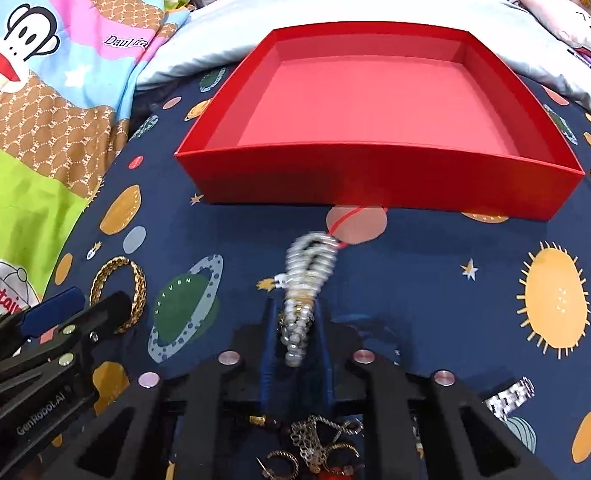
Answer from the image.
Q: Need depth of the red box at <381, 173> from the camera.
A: Depth: 12.3 centimetres.
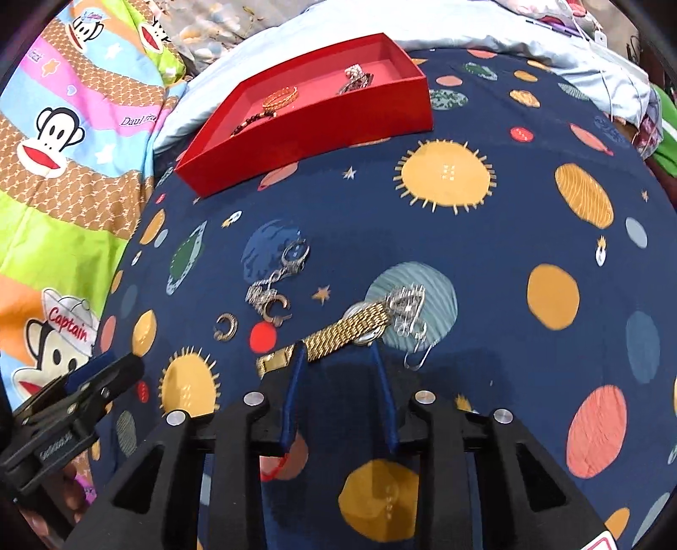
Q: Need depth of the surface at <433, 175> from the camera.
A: Depth: 15.7 centimetres.
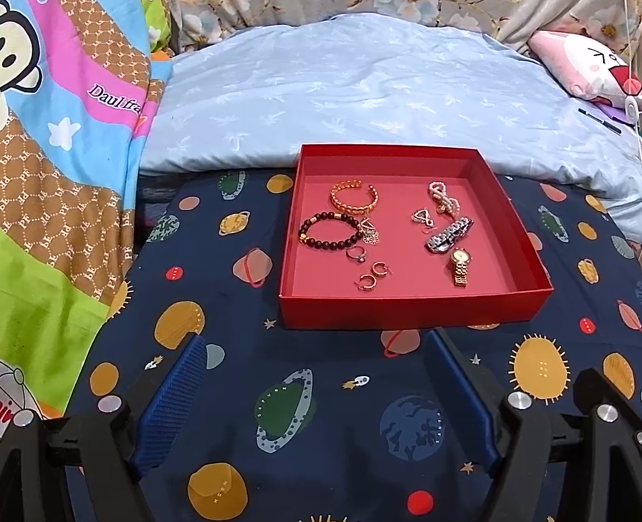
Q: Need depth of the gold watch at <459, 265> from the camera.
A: Depth: 31.7 centimetres.
